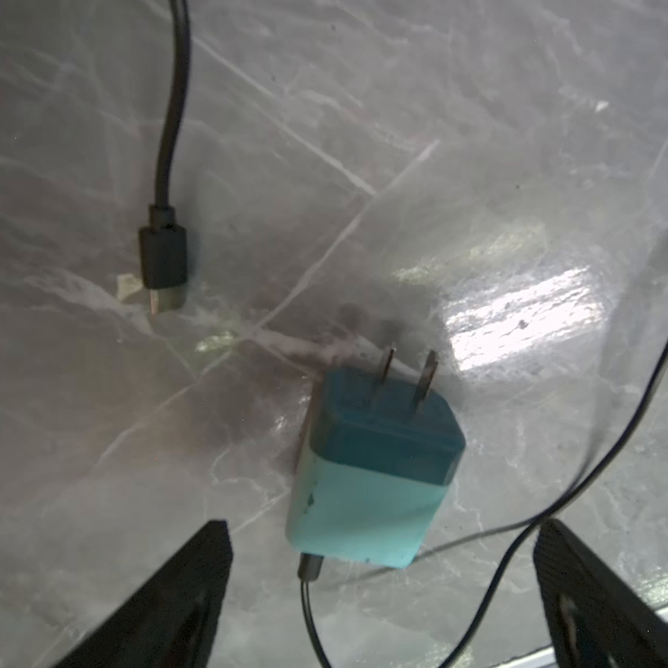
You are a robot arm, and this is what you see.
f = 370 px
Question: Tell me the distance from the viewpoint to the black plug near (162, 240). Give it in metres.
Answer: 0.09 m.

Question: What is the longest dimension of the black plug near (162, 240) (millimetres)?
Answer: 26 mm.

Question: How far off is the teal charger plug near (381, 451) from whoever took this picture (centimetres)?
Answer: 10 cm.

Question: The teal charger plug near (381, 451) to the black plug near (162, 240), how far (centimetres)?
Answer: 7 cm.

